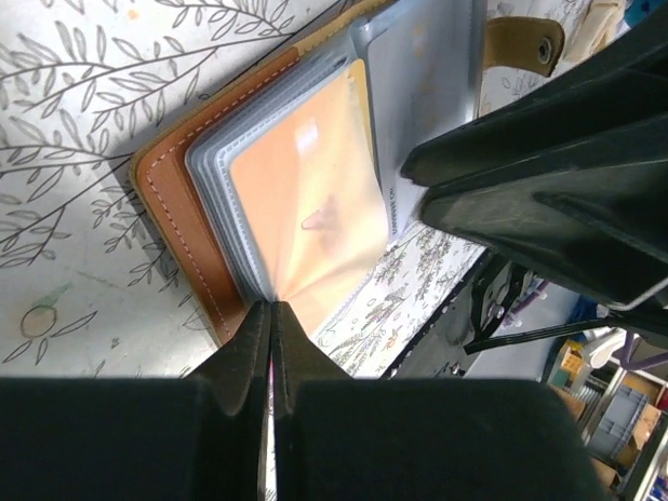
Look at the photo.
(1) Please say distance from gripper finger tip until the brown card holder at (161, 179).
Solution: Roughly 5.8 centimetres.
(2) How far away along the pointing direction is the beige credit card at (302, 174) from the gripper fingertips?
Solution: Looks like 1.7 centimetres.
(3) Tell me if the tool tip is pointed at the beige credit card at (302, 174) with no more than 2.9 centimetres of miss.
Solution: No.
